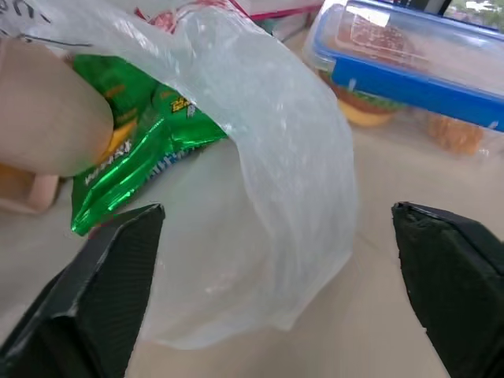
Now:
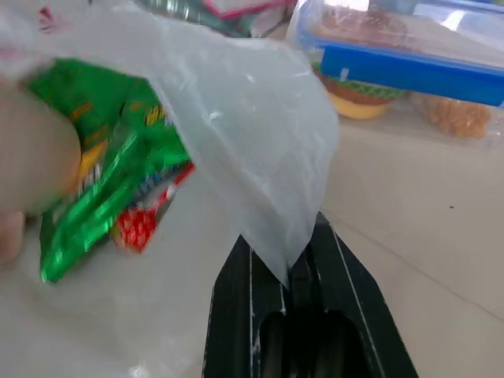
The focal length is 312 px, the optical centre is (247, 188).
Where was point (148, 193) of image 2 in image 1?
[165, 170]
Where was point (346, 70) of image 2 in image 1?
[354, 81]
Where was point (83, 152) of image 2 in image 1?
[114, 128]
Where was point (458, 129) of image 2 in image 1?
[453, 144]
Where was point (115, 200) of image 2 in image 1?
[137, 172]
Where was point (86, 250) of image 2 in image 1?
[110, 210]
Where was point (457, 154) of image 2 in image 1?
[448, 168]
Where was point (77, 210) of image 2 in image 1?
[106, 176]
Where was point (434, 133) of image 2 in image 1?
[430, 146]
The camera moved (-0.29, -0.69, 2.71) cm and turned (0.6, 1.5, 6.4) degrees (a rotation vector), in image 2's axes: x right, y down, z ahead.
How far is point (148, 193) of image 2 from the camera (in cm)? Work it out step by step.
Match in image 1: (165, 170)
Lens distortion: small
With the camera's turn undone = (165, 170) rotated by (-0.6, -1.5, -6.4) degrees = (155, 183)
Shift in y = 183 - 193 = -10 px
Pixels from centre = 183 - 188 = -5 px
Depth = (focal length · move down - pixels from centre · move ahead) / shift = (312 · (-0.69) - (-5) · 2.71) / (-10) = (-215.28 - (-13.55)) / (-10) = -201.73 / (-10) = 20.2 cm
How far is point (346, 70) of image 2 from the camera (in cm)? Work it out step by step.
Match in image 1: (354, 81)
Lens distortion: small
With the camera's turn undone = (354, 81) rotated by (-0.6, -1.5, -6.4) degrees = (332, 75)
Shift in x = 332 - 346 = -14 px
Pixels from centre = 332 - 247 = 85 px
Depth = (focal length · move right - pixels from centre · move ahead) / shift = (312 · (-0.29) - 85 · 2.71) / (-14) = (-90.48 - 230.35) / (-14) = -320.83 / (-14) = 22.9 cm
